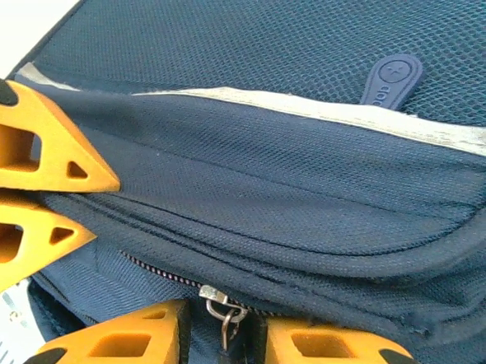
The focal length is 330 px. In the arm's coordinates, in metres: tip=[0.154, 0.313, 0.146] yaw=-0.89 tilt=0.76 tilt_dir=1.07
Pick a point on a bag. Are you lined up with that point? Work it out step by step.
Bag: pixel (318, 206)
Where the gripper would land if lowered straight down: (222, 312)
Offset right in the picture ≈ 0.029 m
Offset up in the picture ≈ 0.028 m
Picture right, in the arm's axes = (cos(yaw), sin(yaw)) = (cos(-0.89), sin(-0.89)) = (0.629, -0.777)
Picture up, in the arm's axes = (-sin(yaw), cos(yaw)) = (0.777, 0.629)
Move = offset right × picture right + offset up × picture up = 0.029 × (0.629, -0.777) + 0.028 × (0.777, 0.629) = (0.040, -0.005) m
New position = tip + move = (0.154, 0.313) + (0.040, -0.005) = (0.194, 0.308) m
Distance to move = √(0.040² + (-0.005)²) = 0.040 m
Lined up (within 0.02 m)? 0.040 ≥ 0.02, so no
